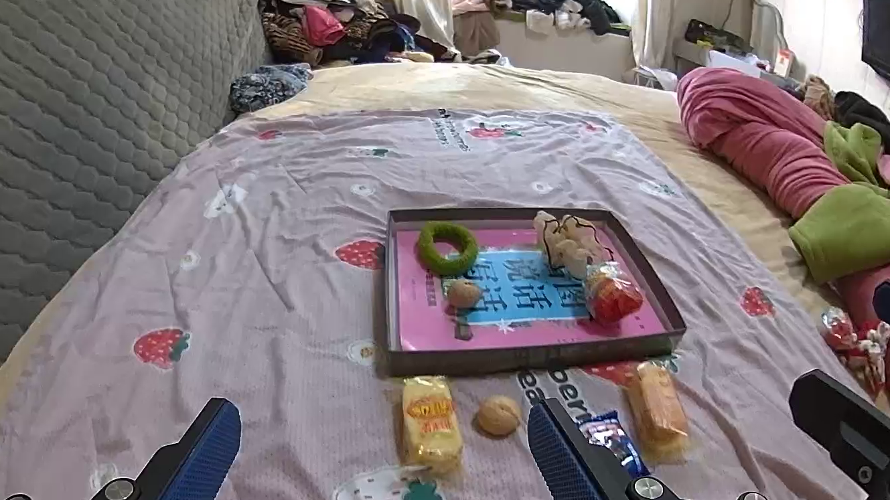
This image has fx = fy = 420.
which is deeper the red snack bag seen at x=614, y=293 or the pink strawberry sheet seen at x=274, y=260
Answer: pink strawberry sheet
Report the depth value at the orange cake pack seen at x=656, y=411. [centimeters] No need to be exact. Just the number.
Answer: 27
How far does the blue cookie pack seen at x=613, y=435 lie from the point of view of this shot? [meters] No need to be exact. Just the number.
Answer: 0.27
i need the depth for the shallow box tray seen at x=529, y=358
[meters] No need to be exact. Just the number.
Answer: 0.35
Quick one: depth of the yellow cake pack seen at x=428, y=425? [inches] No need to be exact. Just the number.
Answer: 12
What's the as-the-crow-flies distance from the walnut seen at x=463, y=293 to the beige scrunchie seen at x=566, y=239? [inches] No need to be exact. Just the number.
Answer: 6
